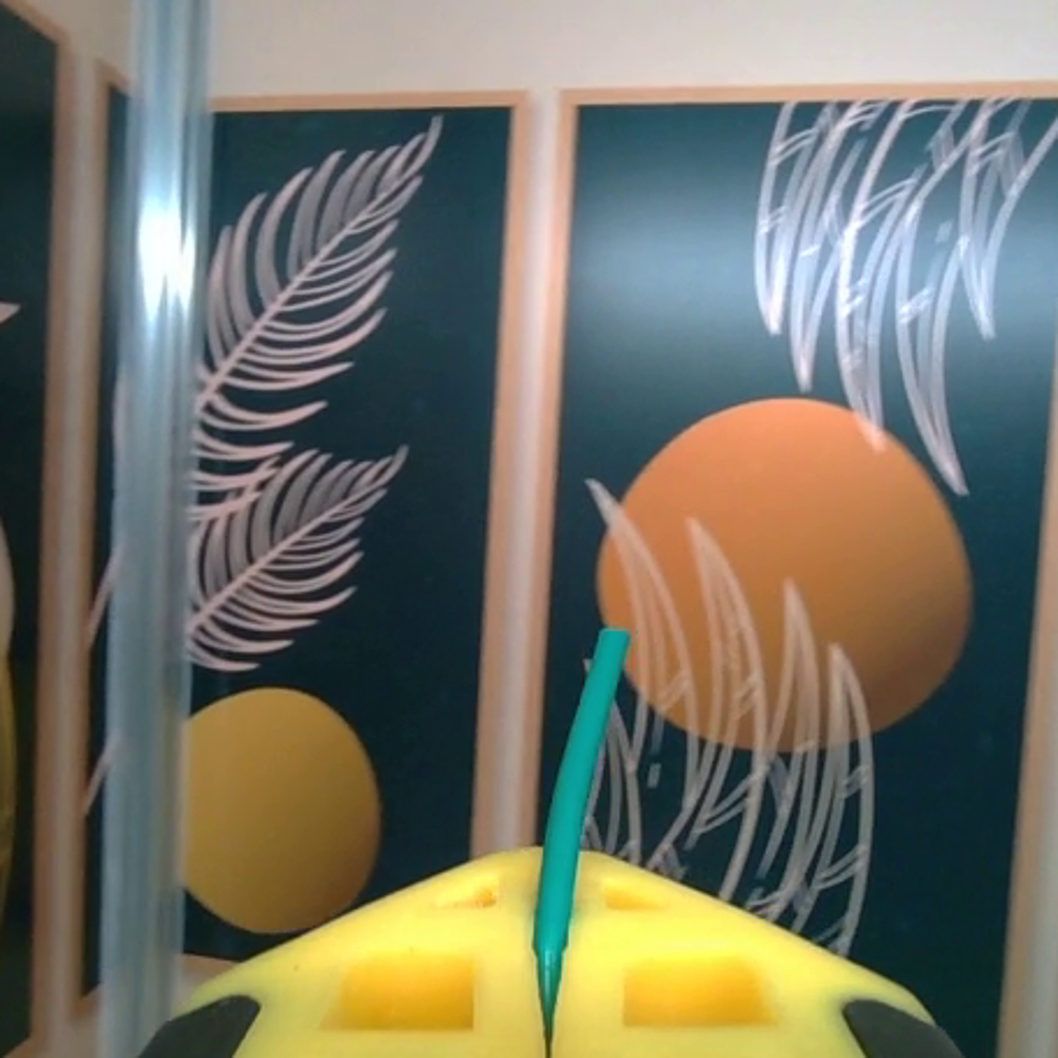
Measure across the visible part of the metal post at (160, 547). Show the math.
True span ≈ 4.7 cm
Edges: (114, 546), (186, 548)
Span in pixels = √((186 − 114)² + (548 − 546)²) = 72 px
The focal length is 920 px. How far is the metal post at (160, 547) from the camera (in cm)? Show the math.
Distance = focal length × true span / span in pixels = 920 × 4.7 / 72 = 60.1 cm
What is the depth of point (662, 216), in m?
0.591
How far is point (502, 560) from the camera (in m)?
0.619
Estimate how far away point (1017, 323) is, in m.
0.558
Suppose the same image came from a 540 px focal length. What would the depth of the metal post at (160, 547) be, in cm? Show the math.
Distance = focal length × true span / span in pixels = 540 × 4.7 / 72 = 35.2 cm
